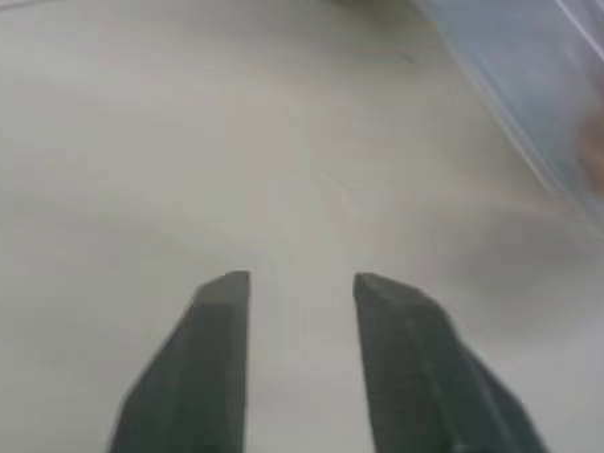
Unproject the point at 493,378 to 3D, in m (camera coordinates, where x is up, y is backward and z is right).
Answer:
(-0.020, -0.068, 0.025)

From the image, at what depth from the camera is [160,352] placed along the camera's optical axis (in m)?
0.07

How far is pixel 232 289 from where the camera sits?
0.275 feet

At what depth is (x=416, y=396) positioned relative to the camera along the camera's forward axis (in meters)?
0.07

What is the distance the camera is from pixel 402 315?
0.245ft

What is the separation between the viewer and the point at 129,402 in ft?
0.21

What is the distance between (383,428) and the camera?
0.249ft

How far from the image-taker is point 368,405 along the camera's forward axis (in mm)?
82

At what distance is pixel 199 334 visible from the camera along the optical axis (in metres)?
0.07

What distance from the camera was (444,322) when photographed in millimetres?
73
